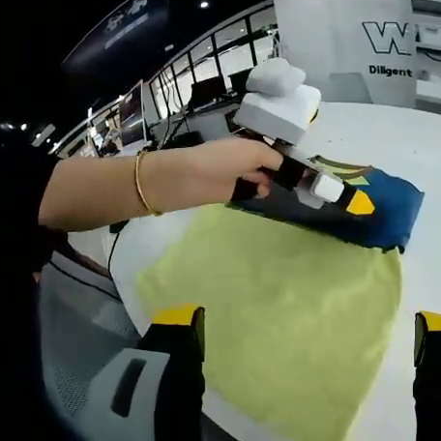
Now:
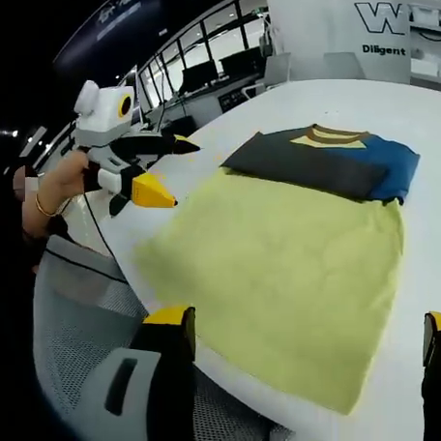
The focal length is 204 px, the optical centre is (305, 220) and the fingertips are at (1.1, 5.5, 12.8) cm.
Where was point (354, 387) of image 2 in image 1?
[342, 431]
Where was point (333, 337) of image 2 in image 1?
[324, 384]
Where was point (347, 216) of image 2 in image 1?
[345, 263]
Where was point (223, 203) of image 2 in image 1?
[221, 240]
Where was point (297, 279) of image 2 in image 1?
[291, 325]
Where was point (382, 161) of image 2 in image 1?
[384, 202]
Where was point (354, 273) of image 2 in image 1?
[348, 324]
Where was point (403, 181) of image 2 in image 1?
[405, 225]
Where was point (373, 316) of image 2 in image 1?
[365, 367]
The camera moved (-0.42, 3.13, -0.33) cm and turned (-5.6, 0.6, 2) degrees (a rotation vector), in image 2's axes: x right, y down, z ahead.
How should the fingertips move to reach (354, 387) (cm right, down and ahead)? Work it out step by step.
Match in image 1: (342, 431)
Lens distortion: too large to triangulate
Depth ≈ 12.1 cm
Right of the camera ≈ 4.0 cm
Down from the camera ≈ 13.6 cm
From the fingertips = (right, down, depth) - fingertips = (4.0, 13.6, 12.1) - (1.1, 5.5, 12.8) = (2.9, 8.1, -0.7) cm
Between the fingers? no
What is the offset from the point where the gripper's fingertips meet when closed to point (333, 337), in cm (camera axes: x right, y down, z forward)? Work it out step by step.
Match in image 1: (324, 384)
Lens distortion: too large to triangulate
Depth ≈ 15.6 cm
Right of the camera ≈ 2.4 cm
Down from the camera ≈ 10.2 cm
From the fingertips = (right, down, depth) - fingertips = (2.4, 10.2, 15.6) - (1.1, 5.5, 12.8) = (1.3, 4.7, 2.8) cm
Between the fingers? no
